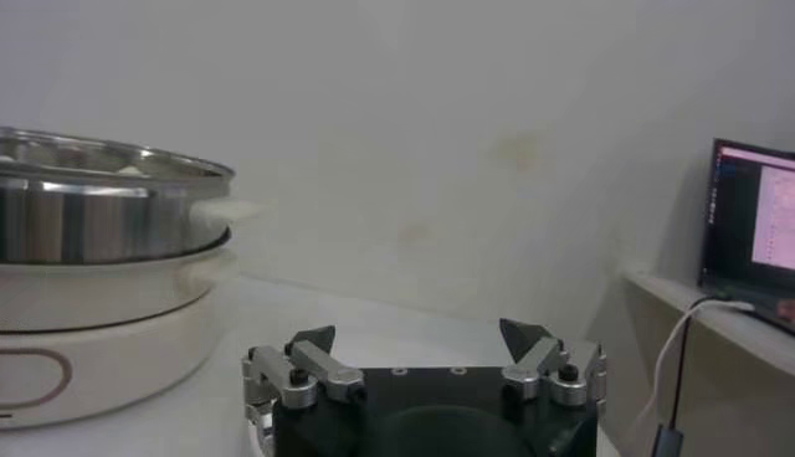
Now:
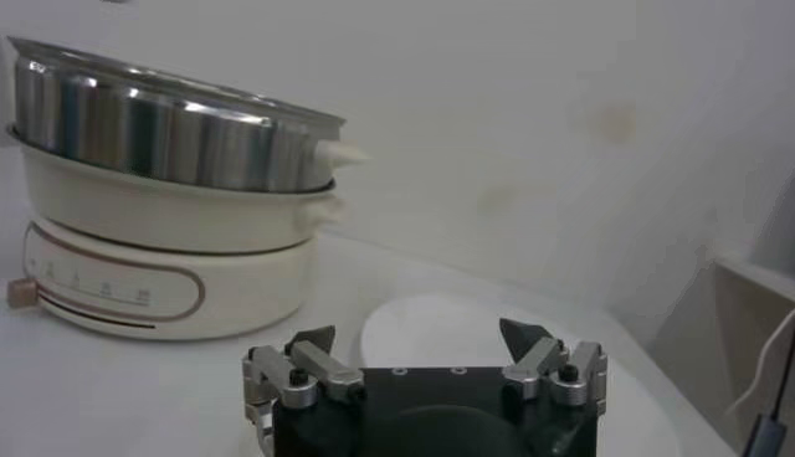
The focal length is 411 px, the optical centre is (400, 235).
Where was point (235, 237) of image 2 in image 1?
[113, 308]
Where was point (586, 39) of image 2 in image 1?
[487, 79]
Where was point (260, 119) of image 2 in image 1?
[133, 191]
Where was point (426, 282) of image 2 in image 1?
[349, 322]
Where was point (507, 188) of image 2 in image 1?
[426, 222]
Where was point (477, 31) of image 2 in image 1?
[385, 75]
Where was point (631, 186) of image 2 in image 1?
[542, 213]
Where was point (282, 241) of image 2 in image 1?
[170, 305]
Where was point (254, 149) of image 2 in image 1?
[128, 220]
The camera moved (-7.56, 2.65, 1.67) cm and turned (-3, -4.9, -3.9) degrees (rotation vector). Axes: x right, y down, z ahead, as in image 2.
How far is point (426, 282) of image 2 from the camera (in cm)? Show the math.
Match in image 1: (349, 322)
Lens distortion: small
Corrected for the turn = (349, 322) rotated by (3, 4.9, 3.9) degrees = (380, 297)
Shift in x = 380 - 426 = -46 px
Pixels from centre = 380 - 400 = -20 px
Depth = (focal length * move right - pixels from centre * move ahead) / shift = (411 * (-7.56) - (-20) * 1.67) / (-46) = (-3107.16 - (-33.4)) / (-46) = -3073.76 / (-46) = 66.8 cm
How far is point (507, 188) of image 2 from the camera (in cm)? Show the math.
Match in image 1: (426, 222)
Lens distortion: small
Corrected for the turn = (426, 222) rotated by (3, 4.9, 3.9) degrees = (463, 203)
Shift in x = 463 - 507 = -44 px
Pixels from centre = 463 - 400 = 63 px
Depth = (focal length * move right - pixels from centre * move ahead) / shift = (411 * (-7.56) - 63 * 1.67) / (-44) = (-3107.16 - 105.21) / (-44) = -3212.37 / (-44) = 73.0 cm
